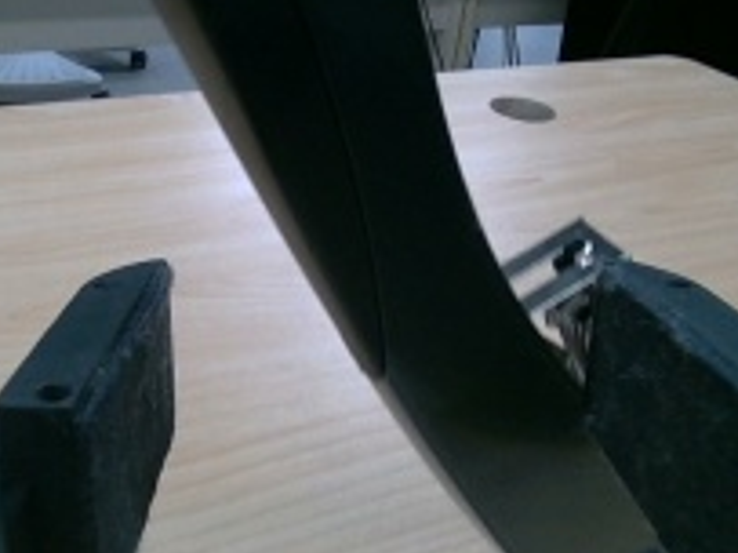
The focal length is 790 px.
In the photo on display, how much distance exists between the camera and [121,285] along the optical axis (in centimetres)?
9.2

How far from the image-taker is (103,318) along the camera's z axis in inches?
3.30

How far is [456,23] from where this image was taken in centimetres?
169.1

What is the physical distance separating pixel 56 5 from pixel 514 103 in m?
1.043

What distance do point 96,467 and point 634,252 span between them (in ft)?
1.309

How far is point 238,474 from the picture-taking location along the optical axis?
0.267m

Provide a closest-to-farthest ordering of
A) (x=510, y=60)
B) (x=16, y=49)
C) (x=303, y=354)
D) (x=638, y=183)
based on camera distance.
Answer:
(x=303, y=354) → (x=638, y=183) → (x=16, y=49) → (x=510, y=60)

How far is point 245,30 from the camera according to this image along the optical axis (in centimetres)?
8.2

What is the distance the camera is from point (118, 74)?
6.571 feet

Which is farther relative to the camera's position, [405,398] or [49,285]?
[49,285]

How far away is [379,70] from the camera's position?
0.337 ft

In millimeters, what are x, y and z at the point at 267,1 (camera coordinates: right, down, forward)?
(-10, -27, 77)

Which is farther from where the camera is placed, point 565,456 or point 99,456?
point 565,456

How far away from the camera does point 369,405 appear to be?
305 mm

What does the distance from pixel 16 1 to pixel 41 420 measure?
1.439 metres

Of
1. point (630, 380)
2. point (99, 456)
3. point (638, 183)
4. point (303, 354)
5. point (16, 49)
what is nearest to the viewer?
point (99, 456)

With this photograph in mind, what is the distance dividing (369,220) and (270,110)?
0.023 m

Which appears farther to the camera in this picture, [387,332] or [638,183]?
[638,183]

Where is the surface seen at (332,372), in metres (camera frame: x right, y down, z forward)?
(-0.016, 0.039, 0.318)

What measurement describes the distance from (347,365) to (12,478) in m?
0.256

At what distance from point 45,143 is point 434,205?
40.4 centimetres

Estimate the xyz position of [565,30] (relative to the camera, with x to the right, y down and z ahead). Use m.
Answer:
(0.371, -0.470, 1.541)

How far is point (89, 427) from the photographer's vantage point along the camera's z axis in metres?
0.068
